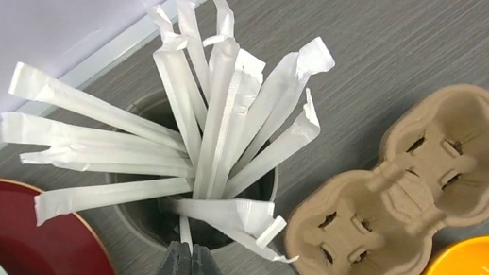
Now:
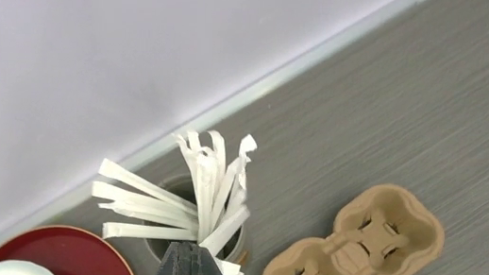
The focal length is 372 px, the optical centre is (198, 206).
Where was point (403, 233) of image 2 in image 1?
[469, 154]
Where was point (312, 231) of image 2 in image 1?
[341, 158]
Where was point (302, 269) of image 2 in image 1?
[333, 213]
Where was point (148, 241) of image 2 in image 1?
[120, 207]
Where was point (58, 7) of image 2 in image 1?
out of view
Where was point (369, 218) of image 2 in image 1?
[422, 135]
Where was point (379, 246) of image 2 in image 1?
[437, 173]
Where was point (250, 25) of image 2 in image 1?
out of view
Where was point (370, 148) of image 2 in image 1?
[417, 34]
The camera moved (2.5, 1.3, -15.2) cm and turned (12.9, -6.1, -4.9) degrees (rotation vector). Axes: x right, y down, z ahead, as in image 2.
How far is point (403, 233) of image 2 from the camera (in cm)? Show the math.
Match in image 1: (469, 154)
Lens distortion: small
Corrected for the turn = (469, 154) rotated by (-12.9, 6.1, 4.9) degrees = (535, 265)
Parallax in x = 535 - 403 = 132 px
Pixels from centre = 535 - 198 = 337 px
Depth = (focal length · move right - pixels from centre · move ahead) / parallax = (372 · 2.5 - 337 · (-15.2)) / 132 = (930 - (-5122.4)) / 132 = 6052.4 / 132 = 45.9 cm
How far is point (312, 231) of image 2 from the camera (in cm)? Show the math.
Match in image 1: (341, 158)
Lens distortion: small
Corrected for the turn = (341, 158) rotated by (-12.9, 6.1, 4.9) degrees = (389, 257)
Parallax in x = 389 - 312 = 77 px
Pixels from centre = 389 - 198 = 191 px
Depth = (focal length · move right - pixels from centre · move ahead) / parallax = (372 · 2.5 - 191 · (-15.2)) / 77 = (930 - (-2903.2)) / 77 = 3833.2 / 77 = 49.8 cm
